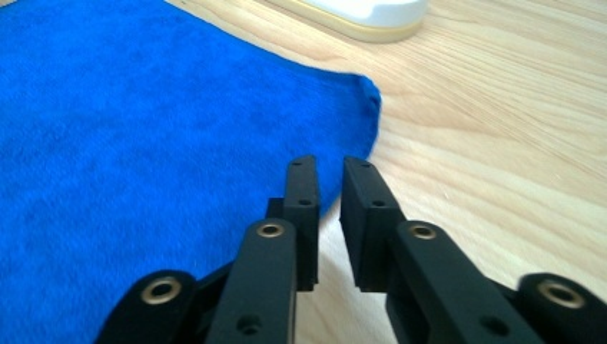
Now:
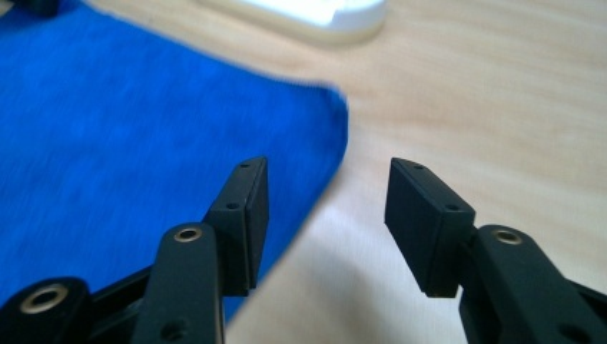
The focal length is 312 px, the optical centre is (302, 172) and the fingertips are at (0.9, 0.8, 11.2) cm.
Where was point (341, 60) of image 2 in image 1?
[374, 58]
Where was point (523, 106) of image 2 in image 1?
[567, 122]
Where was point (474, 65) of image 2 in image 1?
[516, 74]
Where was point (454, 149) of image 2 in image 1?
[488, 159]
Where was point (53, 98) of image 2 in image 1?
[77, 67]
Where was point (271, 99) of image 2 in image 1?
[299, 89]
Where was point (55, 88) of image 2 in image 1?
[79, 57]
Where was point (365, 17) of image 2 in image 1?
[404, 14]
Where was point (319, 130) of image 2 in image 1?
[346, 126]
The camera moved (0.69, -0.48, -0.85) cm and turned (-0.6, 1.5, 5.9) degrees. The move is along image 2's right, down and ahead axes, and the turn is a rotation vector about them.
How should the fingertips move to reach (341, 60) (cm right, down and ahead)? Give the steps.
Same point in image 1: (374, 58)
Lens distortion: small
Corrected for the turn = (374, 58) rotated by (0.6, -1.5, -5.9) degrees = (354, 49)
Disparity in x = 354 - 341 = 13 px
Pixels from centre = 354 - 302 = 52 px
Depth = (focal length * move right - pixels from centre * move ahead) / disparity = (312 * 0.69 - 52 * (-0.85)) / 13 = (215.28 - (-44.2)) / 13 = 259.48 / 13 = 20.0 cm
Right of the camera = (x - centre x) * depth / focal length = (341 - 302) * 20.0 / 312 = 2.5 cm
Down from the camera = (y - centre y) * depth / focal length = (60 - 172) * 20.0 / 312 = -7.2 cm
From the fingertips = (right, down, depth) - fingertips = (2.5, -7.2, 20.0) - (0.9, 0.8, 11.2) = (1.6, -8.0, 8.8) cm
Between the fingers? no
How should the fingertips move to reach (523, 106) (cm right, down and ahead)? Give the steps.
Same point in image 1: (567, 122)
Lens distortion: small
Corrected for the turn = (567, 122) rotated by (0.6, -1.5, -5.9) degrees = (547, 94)
Disparity in x = 547 - 523 = 24 px
Pixels from centre = 547 - 302 = 245 px
Depth = (focal length * move right - pixels from centre * move ahead) / disparity = (312 * 0.69 - 245 * (-0.85)) / 24 = (215.28 - (-208.25)) / 24 = 423.53 / 24 = 17.6 cm
Right of the camera ~ 12.6 cm
Down from the camera ~ -3.8 cm
From the fingertips = (right, down, depth) - fingertips = (12.6, -3.8, 17.6) - (0.9, 0.8, 11.2) = (11.7, -4.6, 6.4) cm
Between the fingers? no
